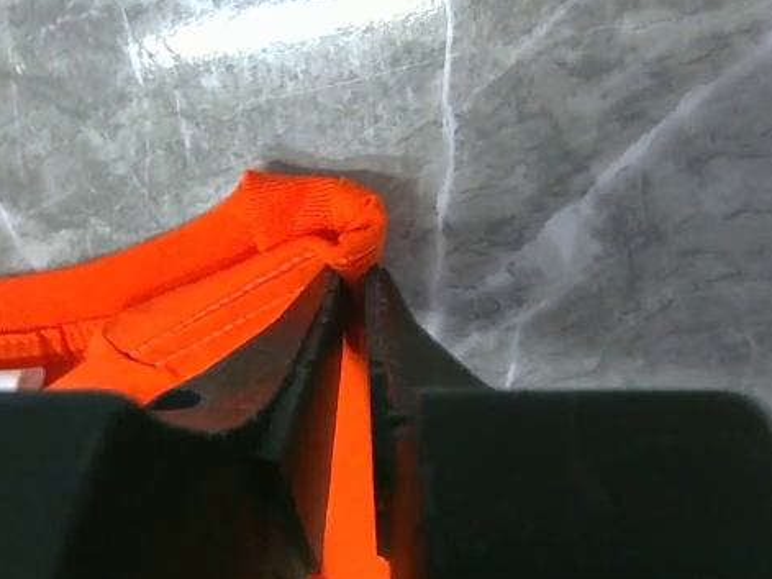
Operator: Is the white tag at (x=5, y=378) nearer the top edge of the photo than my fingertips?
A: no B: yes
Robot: A
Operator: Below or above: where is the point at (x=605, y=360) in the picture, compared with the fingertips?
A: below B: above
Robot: A
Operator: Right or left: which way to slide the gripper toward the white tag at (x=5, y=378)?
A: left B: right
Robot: A
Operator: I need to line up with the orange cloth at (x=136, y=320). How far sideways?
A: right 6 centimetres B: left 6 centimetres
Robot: B
